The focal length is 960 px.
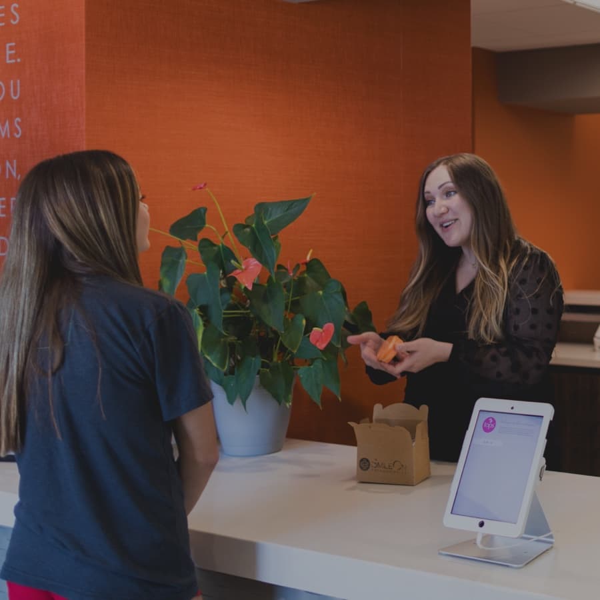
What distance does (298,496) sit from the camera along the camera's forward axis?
208 centimetres

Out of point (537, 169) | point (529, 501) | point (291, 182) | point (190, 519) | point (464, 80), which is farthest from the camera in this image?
point (537, 169)

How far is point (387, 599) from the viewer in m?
1.56

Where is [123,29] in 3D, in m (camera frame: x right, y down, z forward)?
(-0.46, -0.71, 2.52)

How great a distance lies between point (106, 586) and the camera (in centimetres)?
143

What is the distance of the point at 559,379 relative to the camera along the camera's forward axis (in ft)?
14.6

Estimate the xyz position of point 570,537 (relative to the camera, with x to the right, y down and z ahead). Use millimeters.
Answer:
(490, 430, 1744)

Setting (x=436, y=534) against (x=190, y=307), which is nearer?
(x=436, y=534)

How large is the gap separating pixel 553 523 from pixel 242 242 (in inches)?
40.9

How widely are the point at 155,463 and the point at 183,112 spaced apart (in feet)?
4.68

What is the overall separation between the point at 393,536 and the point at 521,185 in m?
5.36

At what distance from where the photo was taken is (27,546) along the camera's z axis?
1.49 m

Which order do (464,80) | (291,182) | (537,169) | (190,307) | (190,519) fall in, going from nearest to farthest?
(190,519)
(190,307)
(291,182)
(464,80)
(537,169)

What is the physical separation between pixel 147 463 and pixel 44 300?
295 mm

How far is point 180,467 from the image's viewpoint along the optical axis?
1.62m

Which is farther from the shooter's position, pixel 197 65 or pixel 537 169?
pixel 537 169

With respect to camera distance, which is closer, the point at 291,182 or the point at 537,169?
the point at 291,182

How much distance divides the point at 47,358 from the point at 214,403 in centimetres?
114

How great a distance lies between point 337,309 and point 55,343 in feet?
3.73

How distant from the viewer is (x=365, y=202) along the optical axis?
3246 mm

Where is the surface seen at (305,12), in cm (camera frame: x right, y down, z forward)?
(2, -89, 299)

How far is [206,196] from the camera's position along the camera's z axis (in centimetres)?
276

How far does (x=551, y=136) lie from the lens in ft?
23.6
